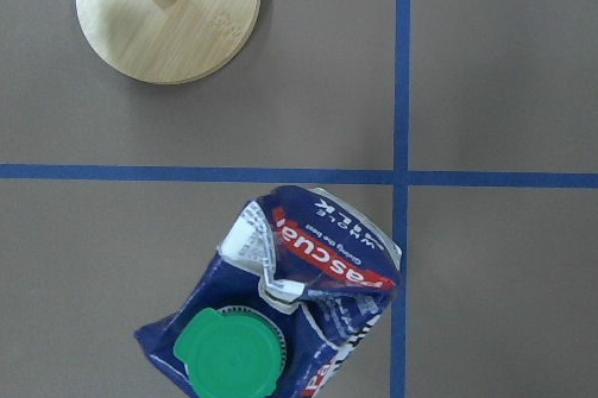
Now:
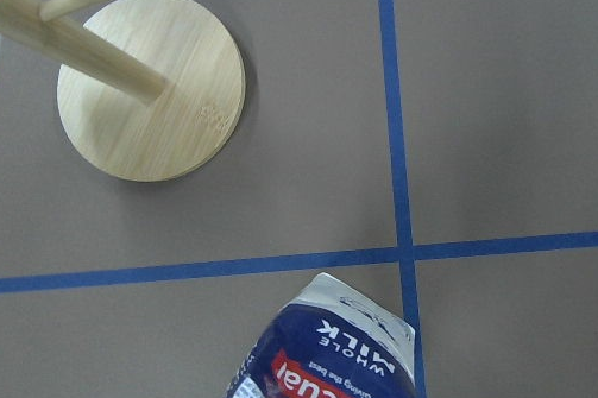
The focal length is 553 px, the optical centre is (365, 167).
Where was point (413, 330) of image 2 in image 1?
[399, 250]
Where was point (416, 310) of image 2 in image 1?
[405, 232]
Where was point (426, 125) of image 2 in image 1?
[431, 56]
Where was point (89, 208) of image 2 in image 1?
[97, 106]
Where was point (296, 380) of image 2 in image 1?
[293, 235]
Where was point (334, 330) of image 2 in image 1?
[330, 208]
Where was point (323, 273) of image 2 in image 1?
[319, 188]
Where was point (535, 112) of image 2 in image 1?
[538, 54]
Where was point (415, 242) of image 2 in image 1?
[410, 168]
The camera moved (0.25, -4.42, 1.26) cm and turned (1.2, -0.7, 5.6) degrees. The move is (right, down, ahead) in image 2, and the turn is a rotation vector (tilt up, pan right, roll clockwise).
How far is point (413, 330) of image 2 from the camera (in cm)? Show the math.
Same point in image 1: (399, 250)
Lens distortion: small
With the camera's turn undone = (399, 250) rotated by (-1.2, 0.7, -5.6) degrees = (414, 258)
Parallax in y = 258 - 330 = -72 px
Pixels from centre = 258 - 167 = 91 px
Depth = (focal length * move down - pixels from centre * move ahead) / parallax = (553 * (-4.42) - 91 * 1.26) / (-72) = (-2444.26 - 114.66) / (-72) = -2558.92 / (-72) = 35.5 cm
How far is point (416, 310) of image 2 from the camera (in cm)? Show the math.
Same point in image 1: (405, 232)
Lens distortion: small
With the camera's turn undone = (405, 232) rotated by (-1.2, 0.7, -5.6) degrees = (419, 239)
Parallax in y = 239 - 310 = -71 px
Pixels from centre = 239 - 167 = 72 px
Depth = (focal length * move down - pixels from centre * move ahead) / parallax = (553 * (-4.42) - 72 * 1.26) / (-71) = (-2444.26 - 90.72) / (-71) = -2534.98 / (-71) = 35.7 cm
